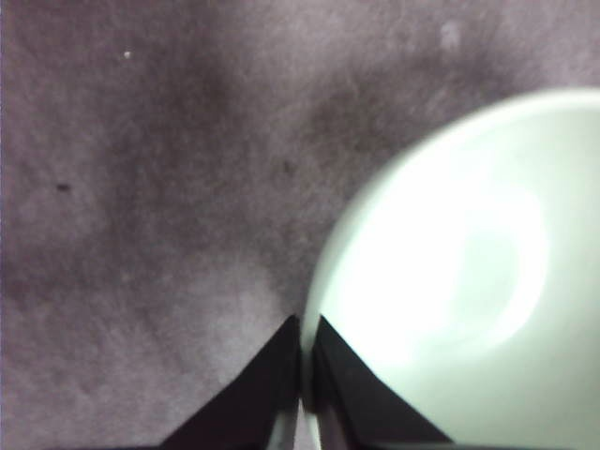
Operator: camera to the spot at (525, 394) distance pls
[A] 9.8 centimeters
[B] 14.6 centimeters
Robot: B
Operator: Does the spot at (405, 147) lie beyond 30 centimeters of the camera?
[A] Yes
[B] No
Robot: B
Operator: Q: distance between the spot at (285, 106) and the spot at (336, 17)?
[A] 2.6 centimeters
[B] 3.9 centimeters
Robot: B
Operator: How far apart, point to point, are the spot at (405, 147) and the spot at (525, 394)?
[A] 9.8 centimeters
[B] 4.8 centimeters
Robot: A
